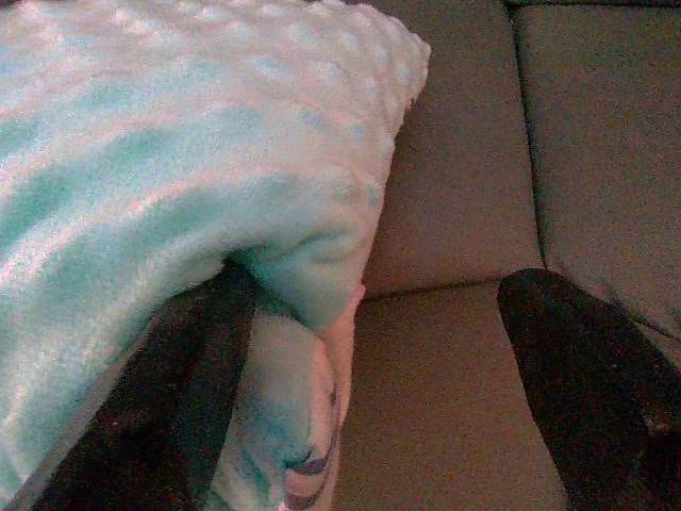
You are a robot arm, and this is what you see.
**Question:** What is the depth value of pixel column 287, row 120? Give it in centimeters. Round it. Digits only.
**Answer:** 10

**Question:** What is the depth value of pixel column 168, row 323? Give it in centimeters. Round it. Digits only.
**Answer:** 7

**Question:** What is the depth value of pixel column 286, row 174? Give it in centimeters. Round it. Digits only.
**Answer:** 9

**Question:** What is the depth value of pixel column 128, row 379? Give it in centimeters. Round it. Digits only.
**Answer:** 6

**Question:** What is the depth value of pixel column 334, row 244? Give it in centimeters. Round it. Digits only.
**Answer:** 10

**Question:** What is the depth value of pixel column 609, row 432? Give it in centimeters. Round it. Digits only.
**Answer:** 7

